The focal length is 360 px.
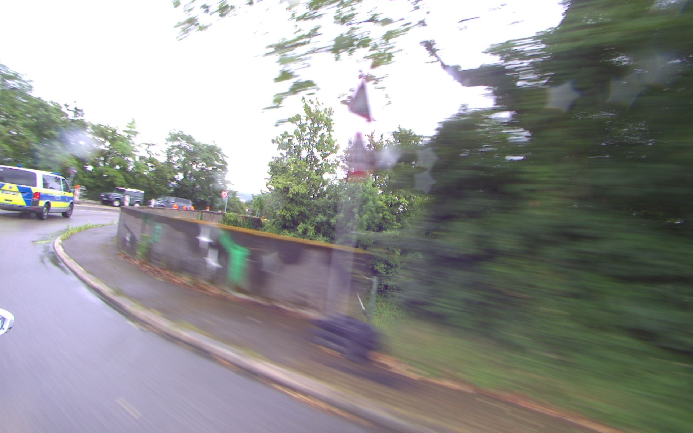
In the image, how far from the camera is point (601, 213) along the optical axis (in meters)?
4.31

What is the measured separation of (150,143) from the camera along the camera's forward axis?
42.7 metres

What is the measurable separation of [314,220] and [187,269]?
2405cm

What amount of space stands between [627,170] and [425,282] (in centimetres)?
289

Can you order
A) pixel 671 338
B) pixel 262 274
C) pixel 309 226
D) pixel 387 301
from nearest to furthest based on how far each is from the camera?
pixel 671 338, pixel 262 274, pixel 309 226, pixel 387 301

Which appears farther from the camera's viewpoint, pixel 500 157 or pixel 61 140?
pixel 61 140

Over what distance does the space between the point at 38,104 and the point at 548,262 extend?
140 feet

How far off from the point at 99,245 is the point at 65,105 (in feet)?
118

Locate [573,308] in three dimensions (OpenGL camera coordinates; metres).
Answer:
(2.79, -0.98, -4.40)

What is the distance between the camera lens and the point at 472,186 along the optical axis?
16.3 feet

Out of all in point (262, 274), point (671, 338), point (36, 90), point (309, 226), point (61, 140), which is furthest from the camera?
point (36, 90)

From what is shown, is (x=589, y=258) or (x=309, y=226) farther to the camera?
(x=309, y=226)

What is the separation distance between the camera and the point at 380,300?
105ft

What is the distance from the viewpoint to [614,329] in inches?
157

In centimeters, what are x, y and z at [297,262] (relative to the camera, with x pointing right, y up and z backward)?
(-78, -54, -546)

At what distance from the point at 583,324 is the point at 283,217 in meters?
29.8

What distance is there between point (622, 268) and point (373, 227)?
26.5 metres

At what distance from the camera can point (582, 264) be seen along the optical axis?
4.41 meters

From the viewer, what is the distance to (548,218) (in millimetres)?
4399

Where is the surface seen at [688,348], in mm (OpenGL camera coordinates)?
(3796, -1308, -3967)

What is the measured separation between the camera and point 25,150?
1177 inches

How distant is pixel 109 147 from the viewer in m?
39.7

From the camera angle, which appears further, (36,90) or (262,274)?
(36,90)
